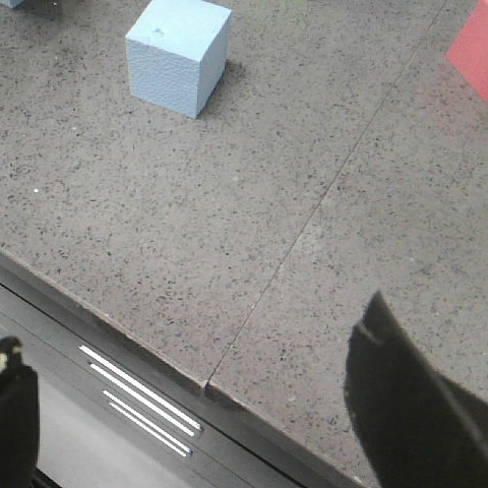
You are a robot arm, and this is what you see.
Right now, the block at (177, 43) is 12 inches from the gripper tips.
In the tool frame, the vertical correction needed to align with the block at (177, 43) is 3 inches up.
